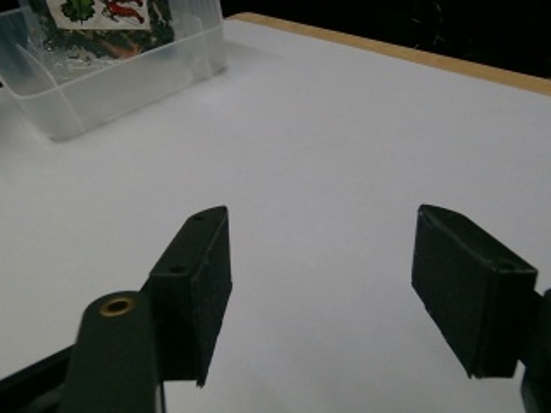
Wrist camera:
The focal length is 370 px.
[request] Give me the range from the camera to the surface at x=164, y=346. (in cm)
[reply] I'd say 7.3 centimeters.
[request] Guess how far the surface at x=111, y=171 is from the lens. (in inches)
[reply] Roughly 12.5 inches.
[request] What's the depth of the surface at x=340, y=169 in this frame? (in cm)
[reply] The depth is 28.0 centimeters.
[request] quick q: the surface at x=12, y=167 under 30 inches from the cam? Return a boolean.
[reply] True
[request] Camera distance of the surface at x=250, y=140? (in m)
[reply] I'd say 0.327 meters.
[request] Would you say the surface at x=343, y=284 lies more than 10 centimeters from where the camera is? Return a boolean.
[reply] True
